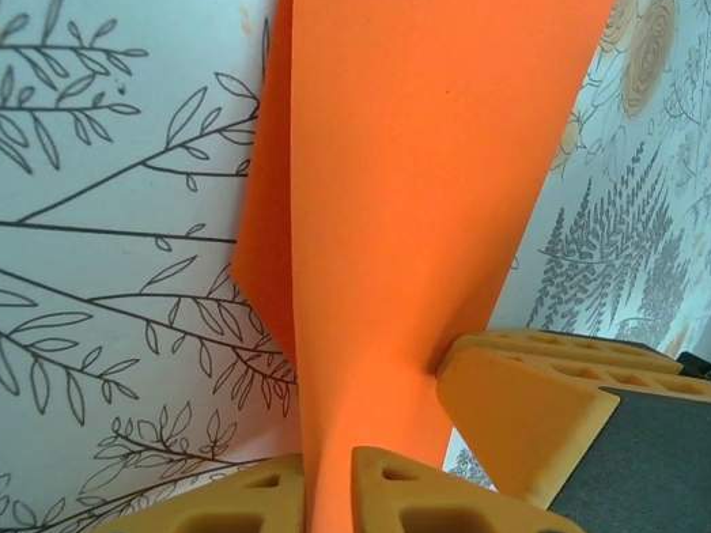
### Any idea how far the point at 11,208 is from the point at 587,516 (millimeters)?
122

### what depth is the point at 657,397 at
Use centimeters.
11.5

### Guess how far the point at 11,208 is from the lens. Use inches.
2.3

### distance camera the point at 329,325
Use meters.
0.103

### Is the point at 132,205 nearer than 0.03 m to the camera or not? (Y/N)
N

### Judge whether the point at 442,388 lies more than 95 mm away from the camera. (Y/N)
Y

